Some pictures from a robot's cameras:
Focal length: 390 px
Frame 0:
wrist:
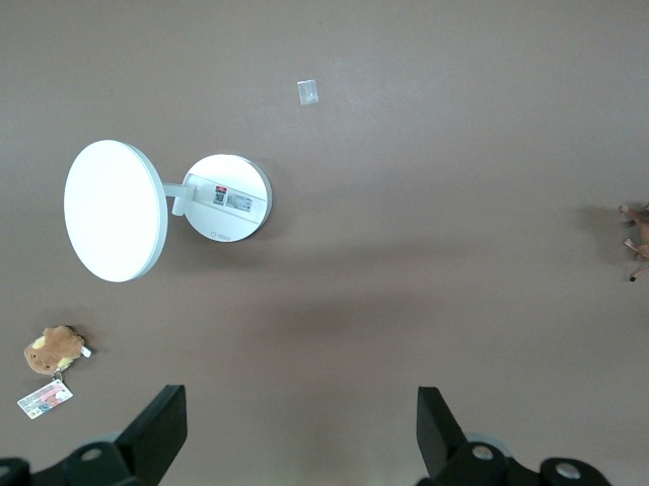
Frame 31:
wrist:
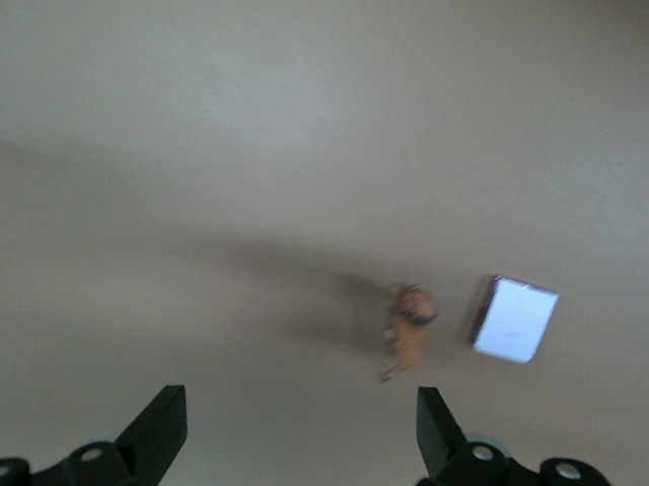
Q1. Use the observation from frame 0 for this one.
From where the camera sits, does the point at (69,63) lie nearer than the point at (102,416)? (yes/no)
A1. Yes

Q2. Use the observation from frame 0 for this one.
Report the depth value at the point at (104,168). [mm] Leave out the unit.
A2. 320

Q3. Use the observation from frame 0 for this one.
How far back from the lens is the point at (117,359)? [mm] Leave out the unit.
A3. 620

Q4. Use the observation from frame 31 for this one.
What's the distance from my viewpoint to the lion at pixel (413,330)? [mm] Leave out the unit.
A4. 396

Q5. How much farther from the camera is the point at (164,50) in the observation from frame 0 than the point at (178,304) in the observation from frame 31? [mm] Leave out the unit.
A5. 107

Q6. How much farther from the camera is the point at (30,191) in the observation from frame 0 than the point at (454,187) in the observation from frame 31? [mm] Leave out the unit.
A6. 155

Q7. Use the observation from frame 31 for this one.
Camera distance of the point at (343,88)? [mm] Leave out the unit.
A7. 387

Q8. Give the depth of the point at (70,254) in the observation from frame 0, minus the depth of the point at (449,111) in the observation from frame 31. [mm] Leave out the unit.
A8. 188

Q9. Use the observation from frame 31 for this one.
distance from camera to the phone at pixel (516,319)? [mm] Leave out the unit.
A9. 438

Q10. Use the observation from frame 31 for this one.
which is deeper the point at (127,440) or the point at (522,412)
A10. point at (522,412)

